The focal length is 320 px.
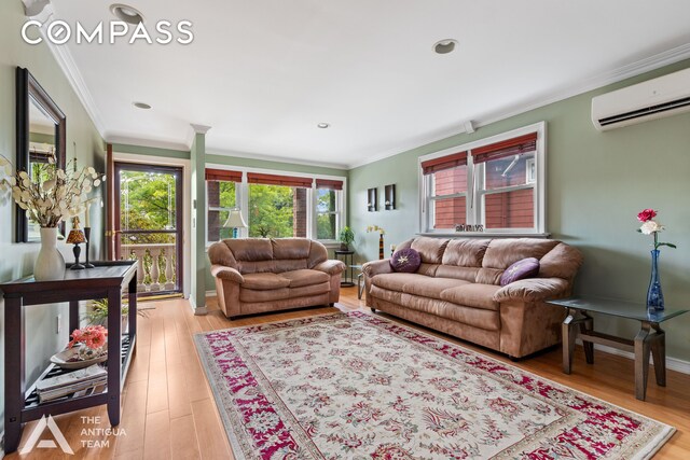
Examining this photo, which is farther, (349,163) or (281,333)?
(349,163)

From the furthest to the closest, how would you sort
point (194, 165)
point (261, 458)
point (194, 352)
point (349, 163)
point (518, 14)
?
point (349, 163)
point (194, 165)
point (194, 352)
point (518, 14)
point (261, 458)

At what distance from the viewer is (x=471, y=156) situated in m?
4.21

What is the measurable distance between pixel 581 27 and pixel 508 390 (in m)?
2.54

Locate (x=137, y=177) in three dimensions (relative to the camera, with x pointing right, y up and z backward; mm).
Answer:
(-3242, 825, -4984)

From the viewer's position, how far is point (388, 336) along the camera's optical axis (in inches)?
128

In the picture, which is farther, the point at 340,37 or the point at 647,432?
the point at 340,37

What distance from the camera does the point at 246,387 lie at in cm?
225

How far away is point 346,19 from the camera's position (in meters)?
2.11

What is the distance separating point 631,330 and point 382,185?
3.91 meters

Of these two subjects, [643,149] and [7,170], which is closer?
[7,170]

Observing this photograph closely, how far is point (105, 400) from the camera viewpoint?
1.79m

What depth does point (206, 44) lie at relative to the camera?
2.37 meters

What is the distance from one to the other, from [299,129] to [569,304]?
3674 mm

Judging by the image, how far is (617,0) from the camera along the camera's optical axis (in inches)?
76.2

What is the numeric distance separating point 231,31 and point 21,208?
5.57ft

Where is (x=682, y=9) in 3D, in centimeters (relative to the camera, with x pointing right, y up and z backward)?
(214, 140, -202)

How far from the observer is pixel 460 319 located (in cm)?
304

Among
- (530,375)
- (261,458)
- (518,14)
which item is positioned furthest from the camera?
(530,375)

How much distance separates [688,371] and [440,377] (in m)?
1.95

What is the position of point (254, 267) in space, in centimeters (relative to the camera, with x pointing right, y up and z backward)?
(-132, -55, -468)

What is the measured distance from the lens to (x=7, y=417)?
1.55m

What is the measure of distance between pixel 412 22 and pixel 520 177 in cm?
242
